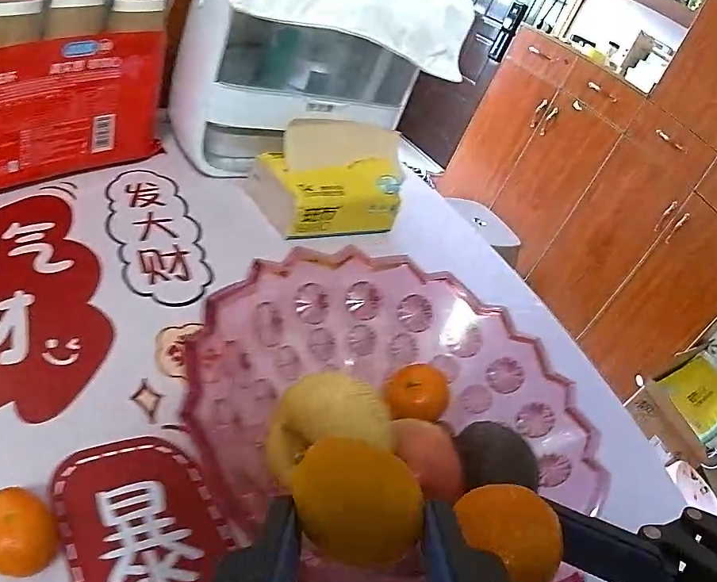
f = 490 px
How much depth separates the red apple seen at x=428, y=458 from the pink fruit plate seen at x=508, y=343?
~12.3 centimetres
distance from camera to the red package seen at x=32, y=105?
~36.5 centimetres
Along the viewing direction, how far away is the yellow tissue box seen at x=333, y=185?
~47.4 centimetres
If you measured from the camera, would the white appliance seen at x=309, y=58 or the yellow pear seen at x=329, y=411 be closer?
the yellow pear
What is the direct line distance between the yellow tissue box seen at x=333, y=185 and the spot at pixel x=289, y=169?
~4.7 centimetres
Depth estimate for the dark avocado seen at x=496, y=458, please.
~26.5 centimetres
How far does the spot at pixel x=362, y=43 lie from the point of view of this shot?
~49.6 centimetres
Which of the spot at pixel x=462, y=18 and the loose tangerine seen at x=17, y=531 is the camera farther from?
the spot at pixel x=462, y=18
